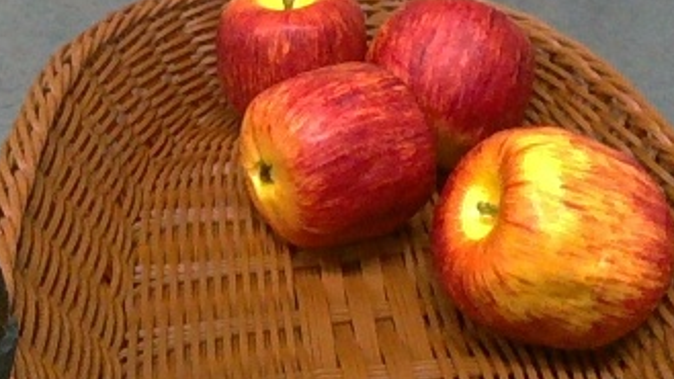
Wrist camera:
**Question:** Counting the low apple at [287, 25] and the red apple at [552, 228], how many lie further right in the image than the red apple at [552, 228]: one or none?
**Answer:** None.

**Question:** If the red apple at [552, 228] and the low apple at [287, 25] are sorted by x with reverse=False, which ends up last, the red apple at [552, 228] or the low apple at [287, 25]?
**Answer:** The red apple.

